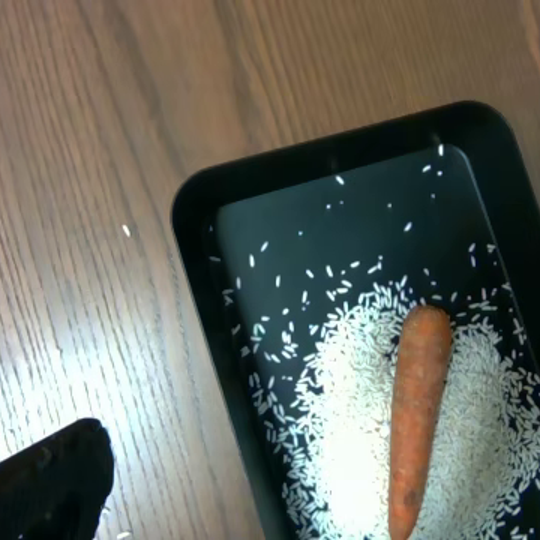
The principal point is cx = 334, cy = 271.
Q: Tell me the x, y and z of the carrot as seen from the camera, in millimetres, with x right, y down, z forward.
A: (49, 32, 260)
